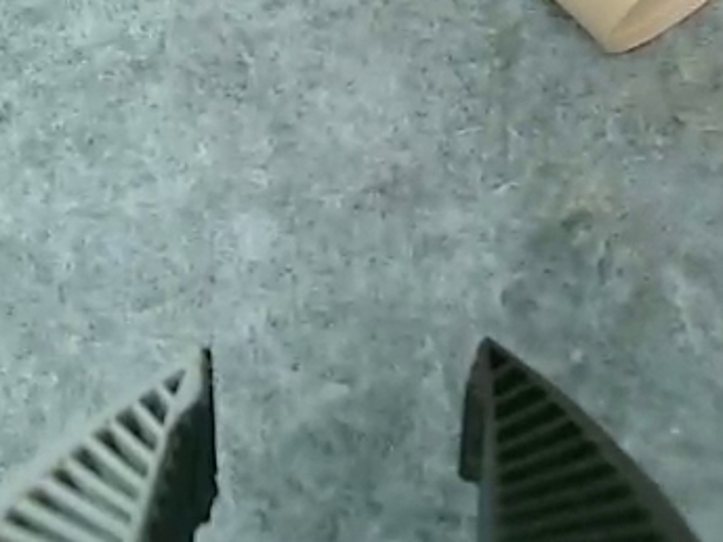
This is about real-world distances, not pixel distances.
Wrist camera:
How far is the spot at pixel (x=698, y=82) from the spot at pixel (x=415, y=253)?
roughly 6.8 centimeters
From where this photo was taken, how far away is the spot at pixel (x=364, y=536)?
roughly 16.9 centimeters
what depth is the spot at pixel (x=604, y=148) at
roughly 18.9 centimeters
